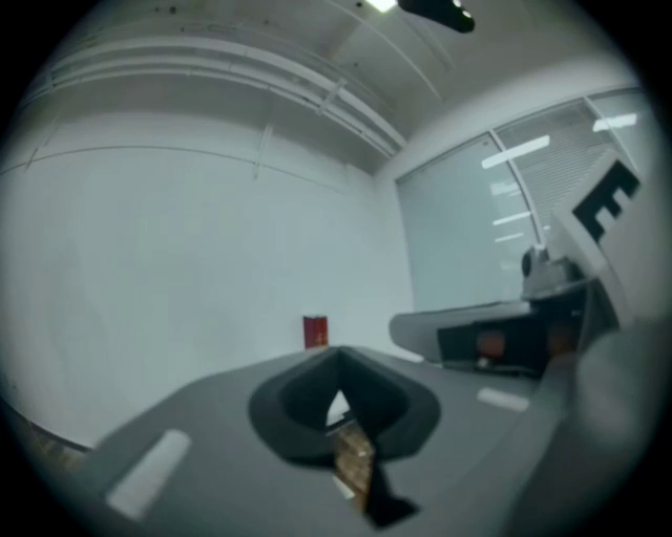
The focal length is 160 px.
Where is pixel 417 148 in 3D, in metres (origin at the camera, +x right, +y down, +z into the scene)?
(0.868, -1.294, 1.340)

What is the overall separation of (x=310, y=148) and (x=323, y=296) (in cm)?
144.1

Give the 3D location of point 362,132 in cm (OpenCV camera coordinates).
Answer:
(26.4, -135.8, 127.2)

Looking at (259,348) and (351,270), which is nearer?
(259,348)

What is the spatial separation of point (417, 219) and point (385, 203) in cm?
43.2

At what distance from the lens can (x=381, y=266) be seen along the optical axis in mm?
1580

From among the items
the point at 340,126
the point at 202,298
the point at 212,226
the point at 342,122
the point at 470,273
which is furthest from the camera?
the point at 340,126

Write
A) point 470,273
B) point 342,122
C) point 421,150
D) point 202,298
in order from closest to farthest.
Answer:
1. point 202,298
2. point 470,273
3. point 342,122
4. point 421,150

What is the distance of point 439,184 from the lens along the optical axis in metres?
1.202

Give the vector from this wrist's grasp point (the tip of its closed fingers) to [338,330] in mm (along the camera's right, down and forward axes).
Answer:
(11, 422, 1050)

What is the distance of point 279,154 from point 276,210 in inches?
23.06

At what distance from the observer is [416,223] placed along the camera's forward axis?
1.390 m

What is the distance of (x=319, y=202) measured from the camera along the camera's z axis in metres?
1.263

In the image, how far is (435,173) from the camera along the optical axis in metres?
1.226

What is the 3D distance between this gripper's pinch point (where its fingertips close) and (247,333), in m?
0.921

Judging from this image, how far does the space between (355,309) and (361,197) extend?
1.160 metres

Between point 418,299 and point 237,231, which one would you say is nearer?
point 237,231

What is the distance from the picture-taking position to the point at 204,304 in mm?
696

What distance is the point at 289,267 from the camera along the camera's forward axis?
3.359 ft

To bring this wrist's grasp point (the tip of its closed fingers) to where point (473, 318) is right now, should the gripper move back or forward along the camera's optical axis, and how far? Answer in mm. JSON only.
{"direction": "back", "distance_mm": 49}

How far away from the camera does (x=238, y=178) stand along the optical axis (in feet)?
2.937

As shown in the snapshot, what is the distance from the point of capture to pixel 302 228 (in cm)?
113.3

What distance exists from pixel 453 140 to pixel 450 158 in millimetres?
217

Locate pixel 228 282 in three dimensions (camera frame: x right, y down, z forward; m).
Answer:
(-0.609, 0.078, 0.792)

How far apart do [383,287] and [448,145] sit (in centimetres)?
153.9

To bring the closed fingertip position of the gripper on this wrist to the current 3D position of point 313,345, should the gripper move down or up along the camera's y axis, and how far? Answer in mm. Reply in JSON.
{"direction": "down", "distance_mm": 403}

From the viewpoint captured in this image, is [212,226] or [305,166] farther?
[305,166]
